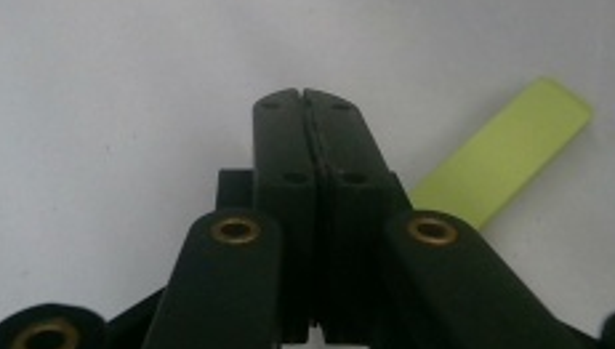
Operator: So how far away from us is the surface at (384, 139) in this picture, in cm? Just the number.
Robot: 12.8
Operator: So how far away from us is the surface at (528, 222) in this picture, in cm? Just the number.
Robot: 12.1
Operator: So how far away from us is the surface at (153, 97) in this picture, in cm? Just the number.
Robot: 13.0
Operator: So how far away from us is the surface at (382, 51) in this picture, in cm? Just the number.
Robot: 13.8
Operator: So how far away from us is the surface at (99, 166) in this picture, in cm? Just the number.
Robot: 12.2
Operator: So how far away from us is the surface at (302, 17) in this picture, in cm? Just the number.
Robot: 14.2
